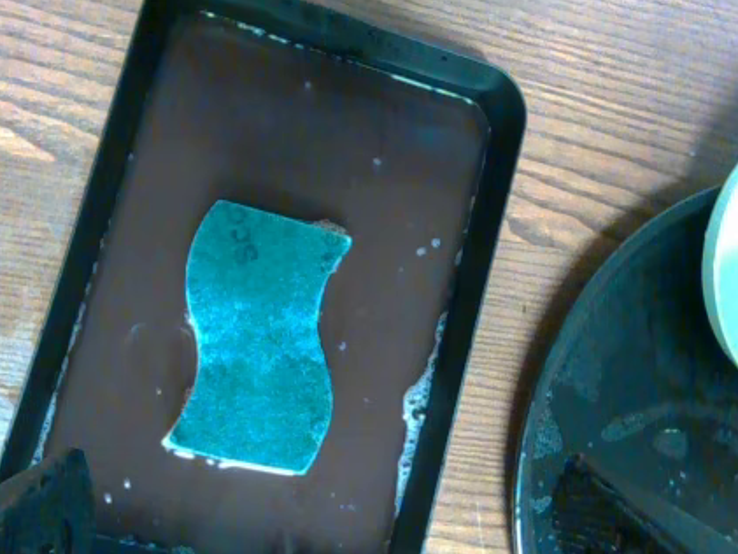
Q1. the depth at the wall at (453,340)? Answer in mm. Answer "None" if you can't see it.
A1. None

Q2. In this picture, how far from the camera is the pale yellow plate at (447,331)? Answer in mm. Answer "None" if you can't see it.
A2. None

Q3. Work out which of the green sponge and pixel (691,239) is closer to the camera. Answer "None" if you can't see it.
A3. The green sponge.

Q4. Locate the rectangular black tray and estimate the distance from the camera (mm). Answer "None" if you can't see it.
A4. (120,195), 266 millimetres

